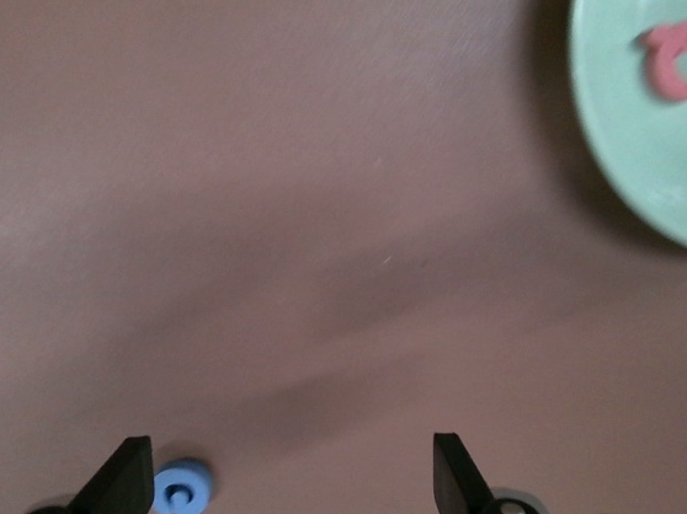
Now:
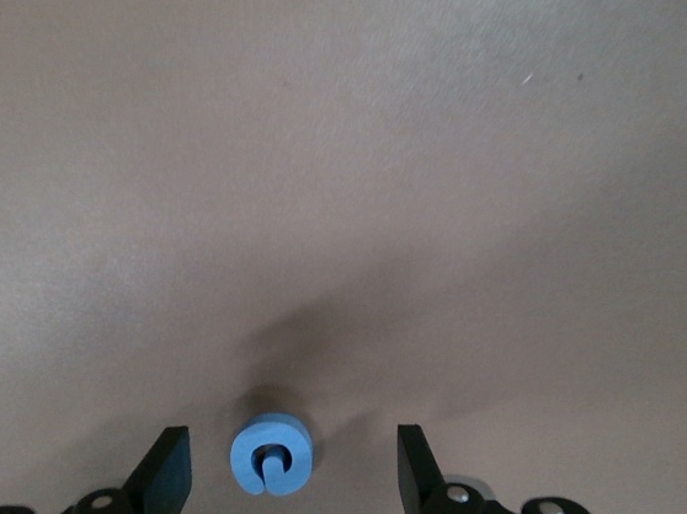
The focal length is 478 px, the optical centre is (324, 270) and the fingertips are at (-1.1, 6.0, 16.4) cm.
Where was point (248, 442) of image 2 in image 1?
[163, 480]
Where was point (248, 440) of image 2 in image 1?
[163, 479]
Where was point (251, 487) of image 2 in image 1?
[162, 512]
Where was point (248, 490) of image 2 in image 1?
[159, 513]
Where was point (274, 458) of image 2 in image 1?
[179, 494]
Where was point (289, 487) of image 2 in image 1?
[191, 513]
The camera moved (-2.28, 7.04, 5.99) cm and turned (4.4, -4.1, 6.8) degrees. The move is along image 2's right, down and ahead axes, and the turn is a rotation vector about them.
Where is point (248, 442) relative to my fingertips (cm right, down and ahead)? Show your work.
In image 1: (163, 480)
Lens distortion: small
With the camera's turn undone = (163, 480) rotated by (-4.4, 4.1, -6.8) degrees = (223, 537)
Shift in y = 537 - 442 = 95 px
Pixels from centre = 537 - 270 = 267 px
Depth = (focal length × move down - pixels from centre × move ahead) / shift = (478 × 7.04 - 267 × 5.99) / 95 = (3365.12 - 1599.33) / 95 = 1765.79 / 95 = 18.6 cm
Right of the camera = (x - centre x) × depth / focal length = (248 - 324) × 18.6 / 478 = -3.0 cm
Down from the camera = (y - centre y) × depth / focal length = (442 - 270) × 18.6 / 478 = 6.7 cm
From the fingertips = (right, down, depth) - fingertips = (-3.0, 6.7, 18.6) - (-1.1, 6.0, 16.4) = (-1.9, 0.7, 2.2) cm
If I closed now, would that point be between the fingertips? no
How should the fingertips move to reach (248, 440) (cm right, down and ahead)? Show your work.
In image 1: (163, 479)
Lens distortion: small
With the camera's turn undone = (163, 479) rotated by (-4.4, 4.1, -6.8) degrees = (223, 536)
Shift in y = 536 - 440 = 96 px
Pixels from centre = 536 - 270 = 266 px
Depth = (focal length × move down - pixels from centre × move ahead) / shift = (478 × 7.04 - 266 × 5.99) / 96 = (3365.12 - 1593.34) / 96 = 1771.78 / 96 = 18.5 cm
Right of the camera = (x - centre x) × depth / focal length = (248 - 324) × 18.5 / 478 = -2.9 cm
Down from the camera = (y - centre y) × depth / focal length = (440 - 270) × 18.5 / 478 = 6.6 cm
From the fingertips = (right, down, depth) - fingertips = (-2.9, 6.6, 18.5) - (-1.1, 6.0, 16.4) = (-1.8, 0.6, 2.1) cm
If I closed now, would that point be between the fingertips? no
